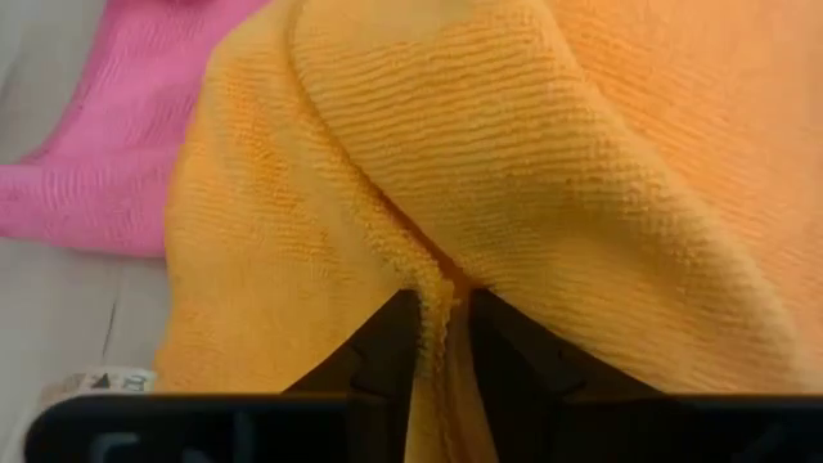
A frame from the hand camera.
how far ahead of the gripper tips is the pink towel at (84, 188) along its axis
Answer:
To be level with the pink towel at (84, 188), the gripper must still advance 3.0 centimetres.
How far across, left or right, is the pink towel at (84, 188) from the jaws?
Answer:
Taken left-right from the claw, the pink towel at (84, 188) is located 11.2 centimetres to the left.
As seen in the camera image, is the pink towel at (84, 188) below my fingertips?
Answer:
No.
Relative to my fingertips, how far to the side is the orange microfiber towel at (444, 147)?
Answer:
In the left-right direction, the orange microfiber towel at (444, 147) is displaced from the claw by 0.3 centimetres to the left.
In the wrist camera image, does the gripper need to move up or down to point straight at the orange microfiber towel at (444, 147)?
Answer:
In my own camera frame, to point at the orange microfiber towel at (444, 147) I have to go up.
